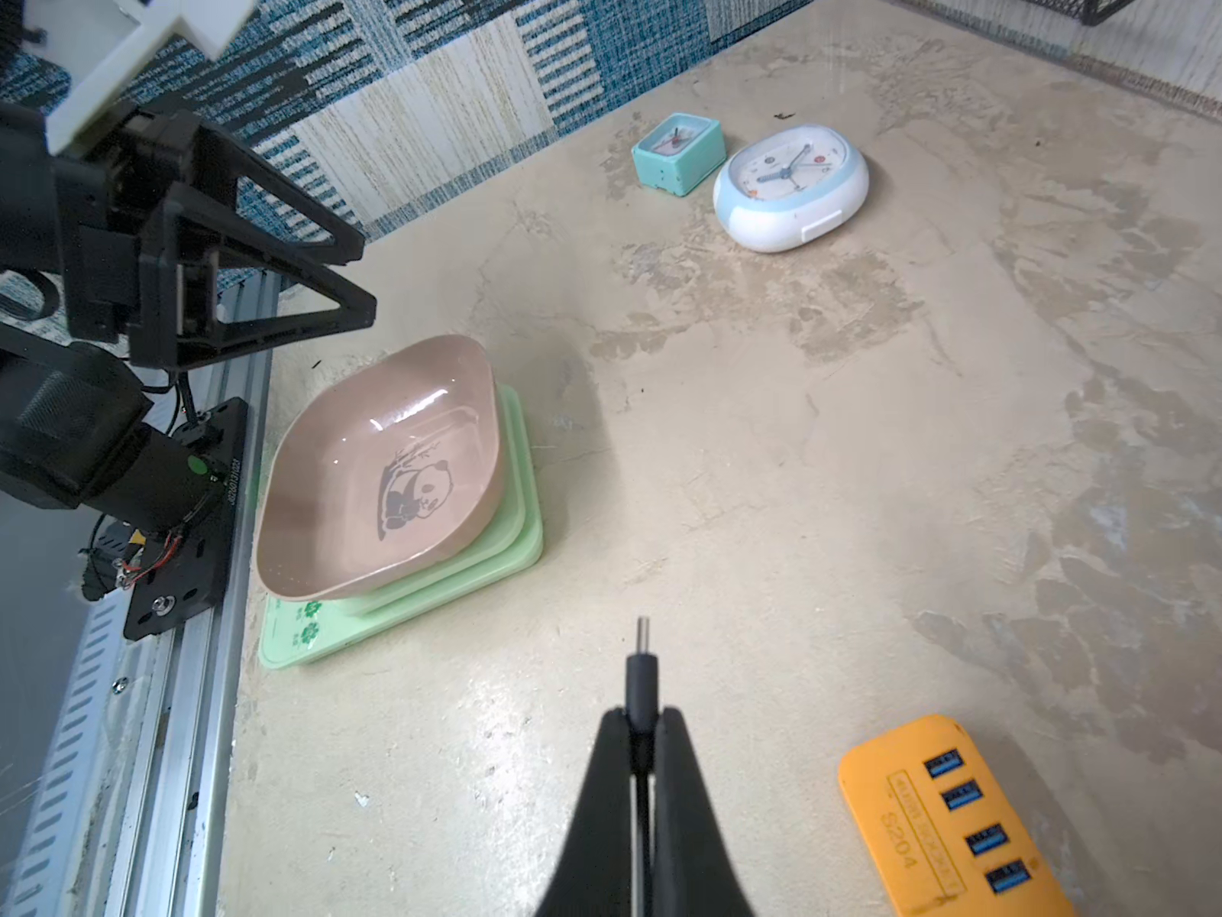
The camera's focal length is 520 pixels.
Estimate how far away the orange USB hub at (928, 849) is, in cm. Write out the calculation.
Actual size: about 5.0 cm
Opposite edges: (878, 873), (1014, 809)
Size in the image = sqrt((1014 - 878)^2 + (873 - 809)^2) = 150 px
Depth = focal length * actual size / size in the image = 520 * 5.0 / 150 = 17.3 cm
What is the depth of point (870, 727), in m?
0.221
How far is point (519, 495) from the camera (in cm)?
29.2
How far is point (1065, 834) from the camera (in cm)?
18.9
